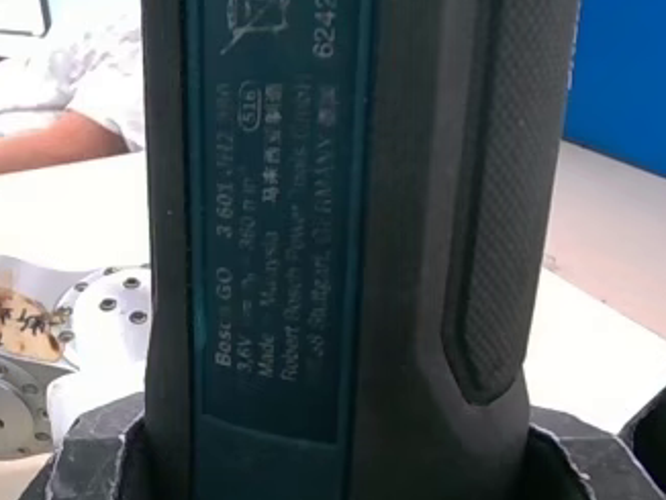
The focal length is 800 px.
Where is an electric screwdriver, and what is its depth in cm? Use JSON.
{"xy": [362, 5], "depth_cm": 5.6}
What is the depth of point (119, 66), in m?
1.139
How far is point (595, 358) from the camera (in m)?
0.392
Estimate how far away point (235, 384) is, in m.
0.067
